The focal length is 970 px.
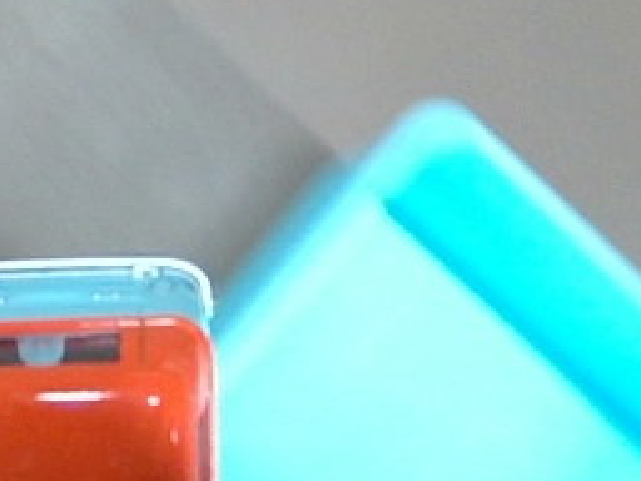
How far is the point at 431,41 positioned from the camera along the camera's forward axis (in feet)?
1.284

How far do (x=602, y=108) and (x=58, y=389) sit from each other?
13.09 inches

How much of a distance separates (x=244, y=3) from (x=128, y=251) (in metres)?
0.104

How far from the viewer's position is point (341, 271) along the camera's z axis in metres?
0.382

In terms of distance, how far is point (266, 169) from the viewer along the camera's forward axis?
0.374 meters

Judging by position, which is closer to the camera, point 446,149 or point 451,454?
point 446,149

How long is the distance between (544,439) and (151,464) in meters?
0.308

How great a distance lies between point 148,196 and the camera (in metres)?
0.361

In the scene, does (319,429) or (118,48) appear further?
(319,429)

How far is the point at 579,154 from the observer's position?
41.0cm

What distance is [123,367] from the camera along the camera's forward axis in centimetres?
12.5

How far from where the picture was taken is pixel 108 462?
0.123 metres

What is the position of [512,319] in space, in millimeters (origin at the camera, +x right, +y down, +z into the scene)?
(72, 31, 399)

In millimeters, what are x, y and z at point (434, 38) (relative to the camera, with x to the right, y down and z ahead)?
(43, -79, 391)

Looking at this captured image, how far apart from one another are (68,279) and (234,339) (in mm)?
122

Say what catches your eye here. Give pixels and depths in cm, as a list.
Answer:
- box [532,479]: 40.7 cm
- bus [51,464]: 12.1 cm

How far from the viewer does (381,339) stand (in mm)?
388

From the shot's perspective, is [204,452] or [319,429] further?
[319,429]
